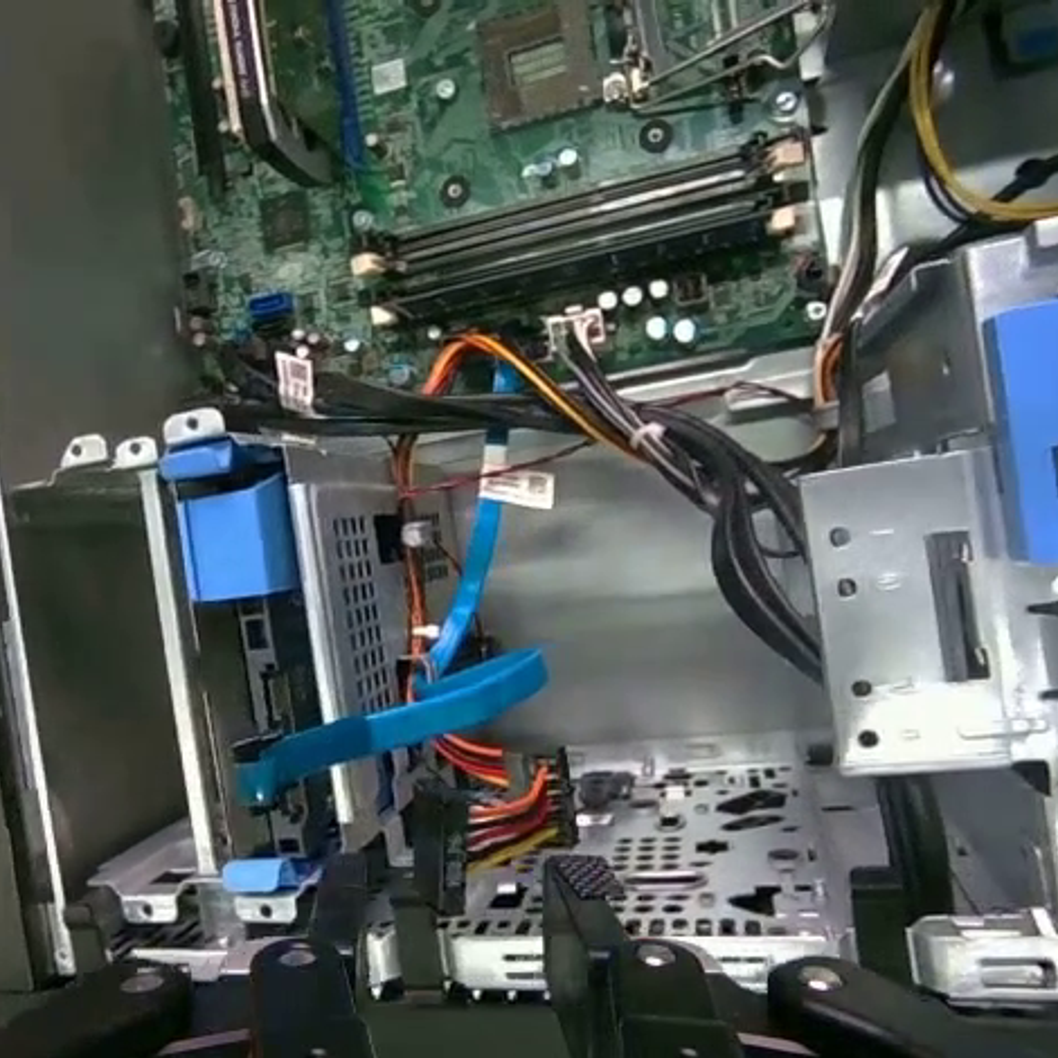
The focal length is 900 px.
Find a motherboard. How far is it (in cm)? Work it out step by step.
Position in the image: (410, 174)
Edges: (181, 193), (811, 193)
Span in the image = 811 − 181 = 630 px
Physical span ≈ 24.9 cm
Depth = focal length × physical span / span in the image = 900 × 24.9 / 630 = 35.6 cm
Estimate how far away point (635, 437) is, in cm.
26.8
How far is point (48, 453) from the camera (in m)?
0.265
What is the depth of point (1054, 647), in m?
0.163
